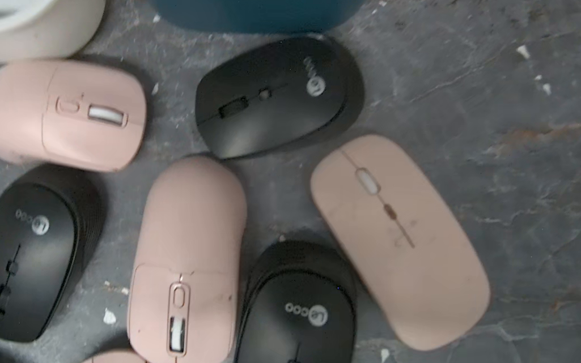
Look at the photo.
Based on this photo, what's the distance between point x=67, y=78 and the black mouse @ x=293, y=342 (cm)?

17.8

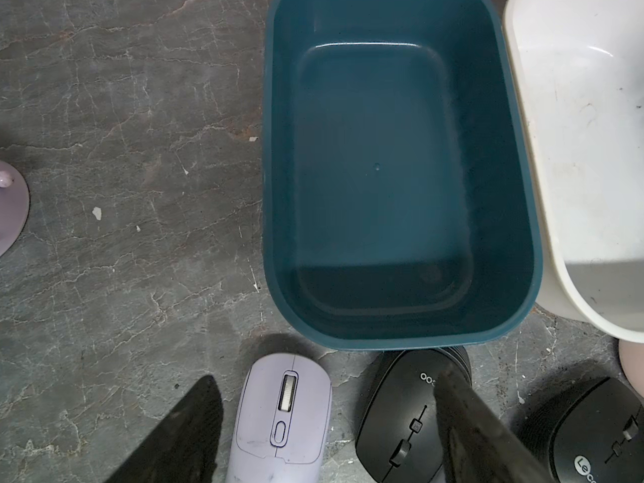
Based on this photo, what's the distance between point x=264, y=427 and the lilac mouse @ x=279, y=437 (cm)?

1.1

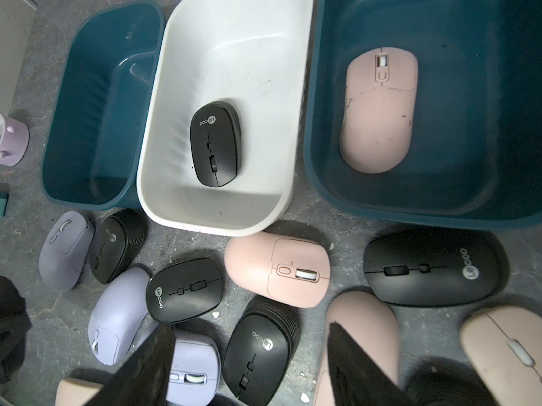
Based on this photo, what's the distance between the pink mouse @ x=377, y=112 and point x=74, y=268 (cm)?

40.9

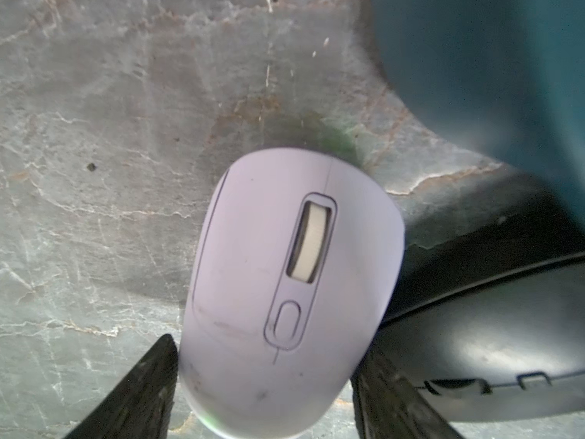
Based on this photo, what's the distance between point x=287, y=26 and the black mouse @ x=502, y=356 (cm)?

10.9

